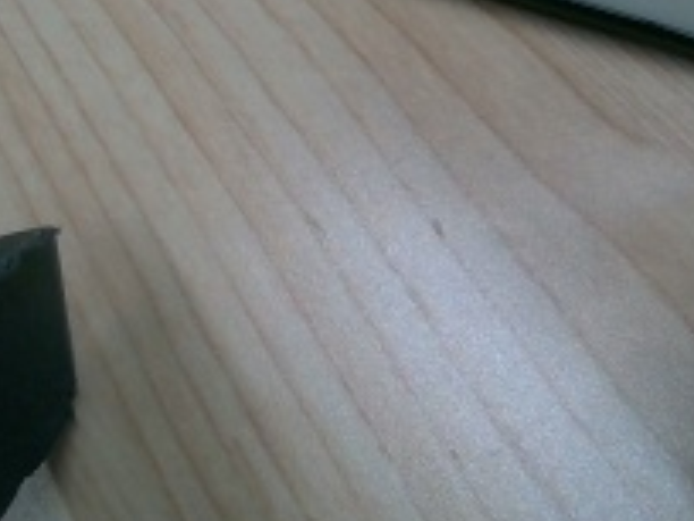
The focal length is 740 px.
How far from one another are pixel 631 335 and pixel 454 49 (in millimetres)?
52

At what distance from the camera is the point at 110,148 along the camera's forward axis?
4.40 inches

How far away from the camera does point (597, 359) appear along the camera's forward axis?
9.7 centimetres

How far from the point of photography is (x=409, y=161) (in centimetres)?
10.9

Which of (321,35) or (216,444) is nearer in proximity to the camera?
(216,444)

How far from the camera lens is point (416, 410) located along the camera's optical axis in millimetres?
95

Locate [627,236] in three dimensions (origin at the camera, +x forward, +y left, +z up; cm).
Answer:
(10.3, -4.0, 0.3)

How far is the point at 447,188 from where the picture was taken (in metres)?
0.107

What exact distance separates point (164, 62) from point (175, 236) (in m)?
0.031

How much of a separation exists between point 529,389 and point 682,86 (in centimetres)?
5.5

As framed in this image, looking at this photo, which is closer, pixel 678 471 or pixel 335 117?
pixel 678 471

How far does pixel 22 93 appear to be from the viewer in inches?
4.57

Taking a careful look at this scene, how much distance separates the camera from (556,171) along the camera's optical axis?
108 millimetres

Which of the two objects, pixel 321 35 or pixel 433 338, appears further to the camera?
pixel 321 35

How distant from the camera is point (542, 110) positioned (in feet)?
0.367

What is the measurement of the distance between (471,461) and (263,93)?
0.204 feet

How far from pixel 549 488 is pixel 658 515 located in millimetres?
13

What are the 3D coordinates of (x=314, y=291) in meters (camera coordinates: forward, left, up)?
(0.102, 0.004, -0.004)

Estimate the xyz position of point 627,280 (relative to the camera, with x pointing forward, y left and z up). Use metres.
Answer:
(0.101, -0.039, -0.003)

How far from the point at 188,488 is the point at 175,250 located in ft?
0.105

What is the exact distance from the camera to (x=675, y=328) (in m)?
0.098
